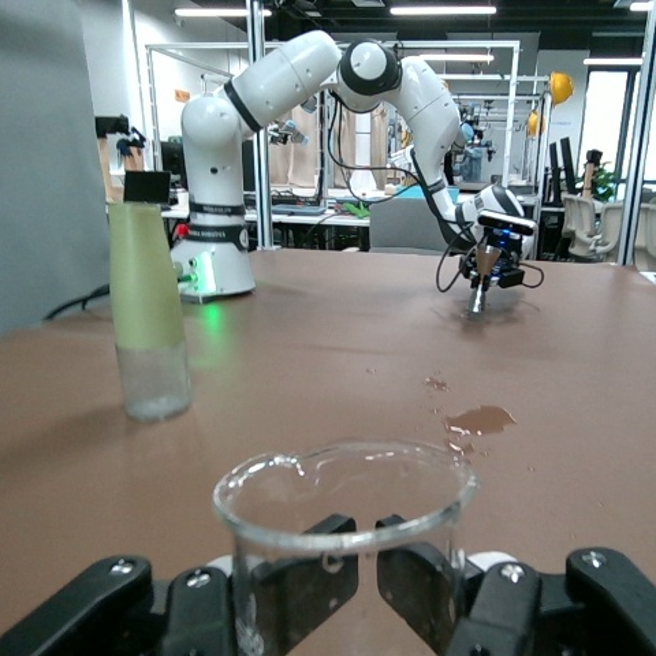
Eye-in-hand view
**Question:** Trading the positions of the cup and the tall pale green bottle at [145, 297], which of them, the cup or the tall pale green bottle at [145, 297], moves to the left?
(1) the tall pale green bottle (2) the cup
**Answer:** (2) the cup

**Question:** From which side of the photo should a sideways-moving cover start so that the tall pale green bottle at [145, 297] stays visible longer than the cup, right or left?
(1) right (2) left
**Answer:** (1) right

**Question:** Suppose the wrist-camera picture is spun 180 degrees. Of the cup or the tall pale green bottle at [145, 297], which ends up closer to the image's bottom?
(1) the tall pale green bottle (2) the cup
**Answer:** (1) the tall pale green bottle

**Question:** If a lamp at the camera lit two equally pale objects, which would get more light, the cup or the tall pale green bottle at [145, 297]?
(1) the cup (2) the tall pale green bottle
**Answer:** (1) the cup

